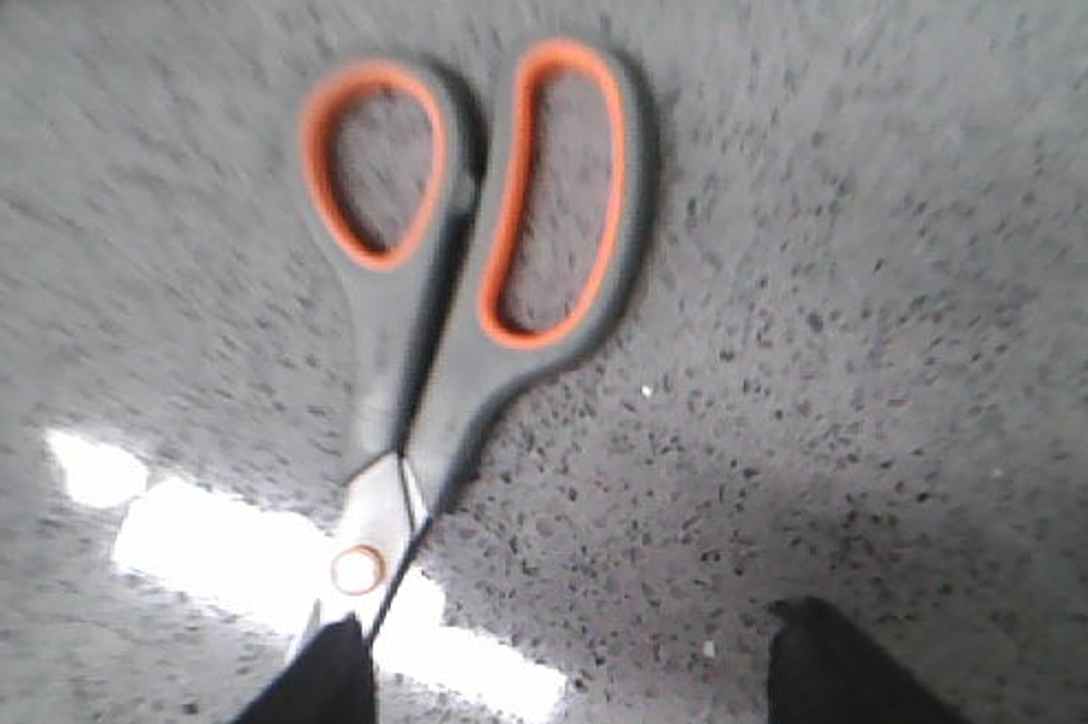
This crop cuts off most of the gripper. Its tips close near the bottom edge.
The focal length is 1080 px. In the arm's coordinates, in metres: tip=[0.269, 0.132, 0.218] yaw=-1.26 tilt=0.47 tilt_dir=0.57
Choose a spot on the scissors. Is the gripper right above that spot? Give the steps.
Scissors: pixel (442, 356)
Where the gripper would land: (649, 597)
Offset right in the picture ≈ -0.040 m
Offset up in the picture ≈ 0.051 m
Picture right, in the arm's axes = (cos(yaw), sin(yaw)) = (cos(-1.26), sin(-1.26)) = (0.306, -0.952)
Picture up, in the arm's axes = (-sin(yaw), cos(yaw)) = (0.952, 0.306)
Move = offset right × picture right + offset up × picture up = -0.040 × (0.306, -0.952) + 0.051 × (0.952, 0.306) = (0.036, 0.054) m
Goal = tip + move = (0.269, 0.132) + (0.036, 0.054) = (0.305, 0.186) m
Distance to move = √(0.036² + 0.054²) = 0.065 m
Lined up (within 0.02 m)? 0.065 ≥ 0.02, so no
